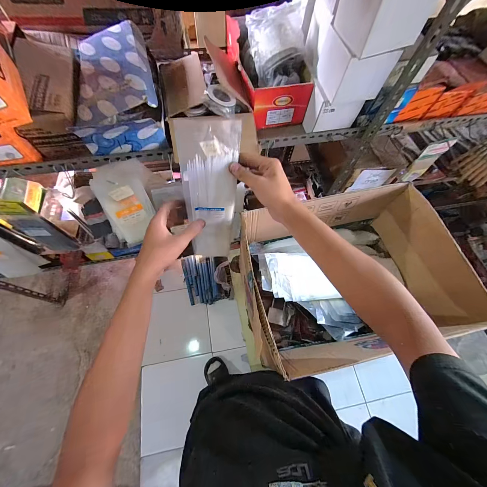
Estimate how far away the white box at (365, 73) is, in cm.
49.1
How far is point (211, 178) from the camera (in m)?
0.451
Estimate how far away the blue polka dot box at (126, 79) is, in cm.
53.7
